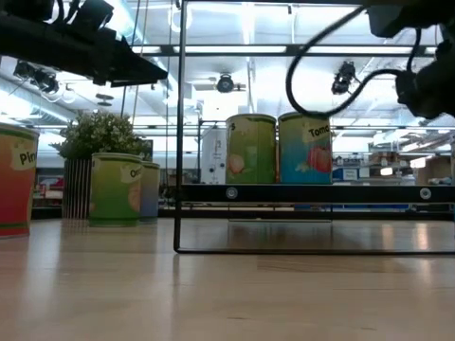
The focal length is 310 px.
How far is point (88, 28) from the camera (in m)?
0.42
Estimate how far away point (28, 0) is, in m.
0.40
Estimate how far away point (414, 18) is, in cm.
30.1
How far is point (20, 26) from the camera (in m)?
0.39
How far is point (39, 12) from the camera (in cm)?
41.5
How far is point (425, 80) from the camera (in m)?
0.27
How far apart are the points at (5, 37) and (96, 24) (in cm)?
10.7
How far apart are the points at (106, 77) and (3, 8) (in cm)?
16.0
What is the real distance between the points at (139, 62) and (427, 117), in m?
0.38
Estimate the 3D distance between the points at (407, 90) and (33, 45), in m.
0.46
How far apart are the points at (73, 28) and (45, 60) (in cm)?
5.6
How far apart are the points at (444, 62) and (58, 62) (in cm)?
45.4
